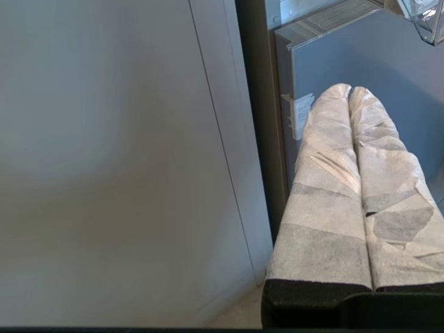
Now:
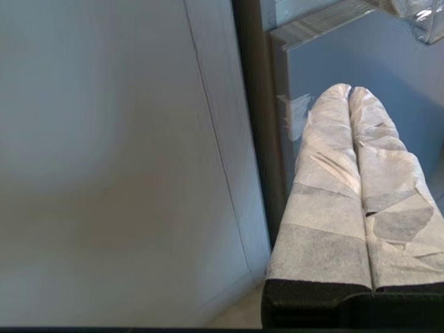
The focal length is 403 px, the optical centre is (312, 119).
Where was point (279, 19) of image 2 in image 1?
[284, 18]
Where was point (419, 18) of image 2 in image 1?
[424, 17]
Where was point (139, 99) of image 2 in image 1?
[143, 98]
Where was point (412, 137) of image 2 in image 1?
[413, 137]
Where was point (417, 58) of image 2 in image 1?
[422, 58]
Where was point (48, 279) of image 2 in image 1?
[53, 276]
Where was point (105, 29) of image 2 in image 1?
[109, 28]
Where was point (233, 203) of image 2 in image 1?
[237, 202]
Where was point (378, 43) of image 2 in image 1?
[383, 43]
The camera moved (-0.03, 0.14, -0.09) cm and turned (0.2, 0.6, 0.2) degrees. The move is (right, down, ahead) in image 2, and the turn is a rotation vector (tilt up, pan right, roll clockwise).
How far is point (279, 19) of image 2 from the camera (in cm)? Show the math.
Same point in image 1: (284, 18)
Lens distortion: small
Without the rotation = (284, 18) rotated by (-0.2, -0.6, -0.2) degrees = (279, 20)
Disparity in y = 20 − 19 = 1 px, too small to triangulate
Depth by eye ≈ 62.7 cm
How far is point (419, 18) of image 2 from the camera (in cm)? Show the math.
Same point in image 1: (424, 17)
Lens distortion: small
Without the rotation = (424, 17) rotated by (-0.2, -0.6, -0.2) degrees = (419, 18)
Disparity in x = 419 − 419 = 0 px, too small to triangulate
Depth by eye ≈ 49.2 cm
